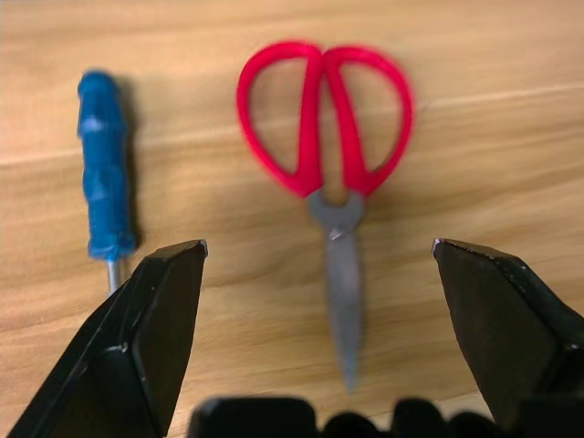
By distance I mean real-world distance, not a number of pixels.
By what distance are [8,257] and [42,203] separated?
0.03 meters

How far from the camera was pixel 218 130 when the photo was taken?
0.593 feet

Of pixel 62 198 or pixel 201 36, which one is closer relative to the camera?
pixel 62 198

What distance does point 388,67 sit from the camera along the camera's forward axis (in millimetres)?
191

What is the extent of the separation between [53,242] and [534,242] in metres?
0.22

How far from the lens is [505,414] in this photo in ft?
0.23

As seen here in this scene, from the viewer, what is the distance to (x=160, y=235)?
16.4cm

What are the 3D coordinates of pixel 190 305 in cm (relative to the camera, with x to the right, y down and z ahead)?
(-2.5, 2.1, 8.8)

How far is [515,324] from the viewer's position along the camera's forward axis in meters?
0.07

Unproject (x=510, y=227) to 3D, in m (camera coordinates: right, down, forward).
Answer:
(0.106, 0.003, 0.173)

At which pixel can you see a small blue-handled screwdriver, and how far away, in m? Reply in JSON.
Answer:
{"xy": [105, 173], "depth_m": 0.154}

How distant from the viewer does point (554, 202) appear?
0.18 m

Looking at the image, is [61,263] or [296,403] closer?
[296,403]

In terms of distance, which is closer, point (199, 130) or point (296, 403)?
point (296, 403)

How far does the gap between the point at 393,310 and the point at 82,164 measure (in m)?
0.16

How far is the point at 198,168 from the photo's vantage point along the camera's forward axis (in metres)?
0.17

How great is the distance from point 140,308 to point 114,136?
12.1 centimetres

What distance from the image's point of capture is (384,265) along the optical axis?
0.16 m
